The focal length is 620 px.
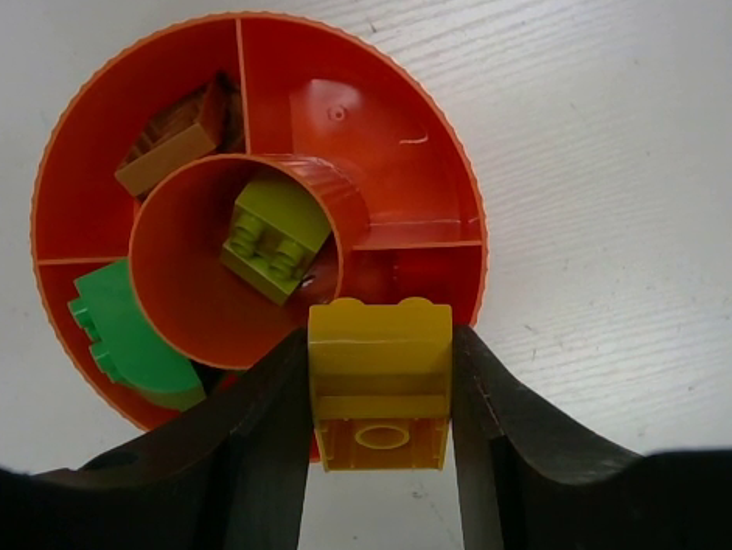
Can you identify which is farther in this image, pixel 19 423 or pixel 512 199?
pixel 19 423

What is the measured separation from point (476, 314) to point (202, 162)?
0.312 ft

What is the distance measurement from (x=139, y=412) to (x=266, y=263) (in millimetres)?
67

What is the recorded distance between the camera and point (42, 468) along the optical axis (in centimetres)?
32.6

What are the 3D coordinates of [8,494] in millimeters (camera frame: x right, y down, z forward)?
(-23, 14, 41)

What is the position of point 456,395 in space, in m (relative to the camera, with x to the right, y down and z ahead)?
(0.018, 0.024, 0.124)

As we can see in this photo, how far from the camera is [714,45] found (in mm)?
265

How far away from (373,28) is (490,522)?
9.67 inches

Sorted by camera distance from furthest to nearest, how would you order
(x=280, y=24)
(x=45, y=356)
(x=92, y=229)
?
(x=45, y=356) → (x=92, y=229) → (x=280, y=24)

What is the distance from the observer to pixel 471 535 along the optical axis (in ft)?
0.327

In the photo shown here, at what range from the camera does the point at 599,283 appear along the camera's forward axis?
0.943 feet

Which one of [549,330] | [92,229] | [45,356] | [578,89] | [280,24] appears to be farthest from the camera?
[45,356]

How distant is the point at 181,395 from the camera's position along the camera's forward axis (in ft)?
0.631

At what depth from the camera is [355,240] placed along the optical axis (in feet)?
0.609

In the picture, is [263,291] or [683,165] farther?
[683,165]

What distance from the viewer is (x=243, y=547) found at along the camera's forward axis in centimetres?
8.1

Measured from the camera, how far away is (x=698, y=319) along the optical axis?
0.287 meters

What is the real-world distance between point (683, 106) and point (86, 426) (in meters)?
0.329

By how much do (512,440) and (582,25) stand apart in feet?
0.803

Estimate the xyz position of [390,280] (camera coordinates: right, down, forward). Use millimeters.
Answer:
(9, 2, 214)

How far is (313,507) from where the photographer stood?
1.048 feet

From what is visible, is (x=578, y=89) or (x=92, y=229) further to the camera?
(x=578, y=89)

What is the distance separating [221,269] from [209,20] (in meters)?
0.081
